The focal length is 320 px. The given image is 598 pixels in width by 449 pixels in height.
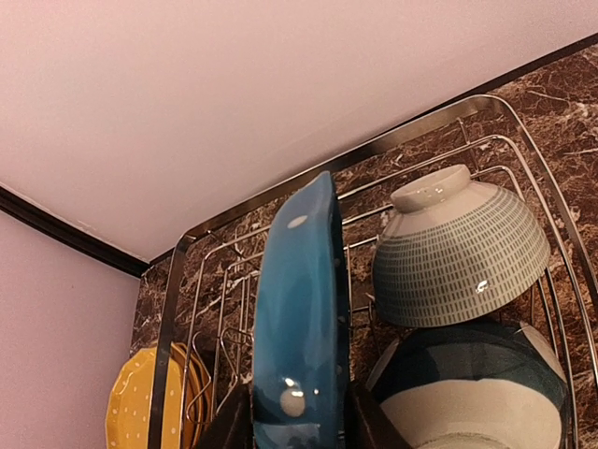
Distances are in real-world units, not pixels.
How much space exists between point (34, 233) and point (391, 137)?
2.053 feet

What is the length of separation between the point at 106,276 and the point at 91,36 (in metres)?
0.476

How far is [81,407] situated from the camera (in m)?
0.421

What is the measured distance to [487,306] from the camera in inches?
4.71

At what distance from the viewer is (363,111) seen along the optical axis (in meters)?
0.355

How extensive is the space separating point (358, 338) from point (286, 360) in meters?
0.207

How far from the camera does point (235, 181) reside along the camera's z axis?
44.8cm

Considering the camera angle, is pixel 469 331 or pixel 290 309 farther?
pixel 469 331

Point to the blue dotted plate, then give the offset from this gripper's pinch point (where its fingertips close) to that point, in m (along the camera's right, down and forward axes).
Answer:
[299,319], offset (0.000, -0.030, -0.011)

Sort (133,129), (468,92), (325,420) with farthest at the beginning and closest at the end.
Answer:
(133,129)
(468,92)
(325,420)

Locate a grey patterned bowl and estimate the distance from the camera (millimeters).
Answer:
(458, 247), 131 millimeters

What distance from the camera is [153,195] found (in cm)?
46.6

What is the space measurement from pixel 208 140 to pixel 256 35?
0.153 m

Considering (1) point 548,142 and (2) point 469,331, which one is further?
(1) point 548,142

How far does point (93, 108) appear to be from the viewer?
0.326m

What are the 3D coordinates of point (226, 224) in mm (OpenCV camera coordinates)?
(-96, -1, 472)

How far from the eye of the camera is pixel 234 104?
34.3 cm

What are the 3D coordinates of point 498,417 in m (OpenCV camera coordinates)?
(0.078, 0.072, 0.088)

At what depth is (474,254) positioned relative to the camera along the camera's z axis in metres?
0.125
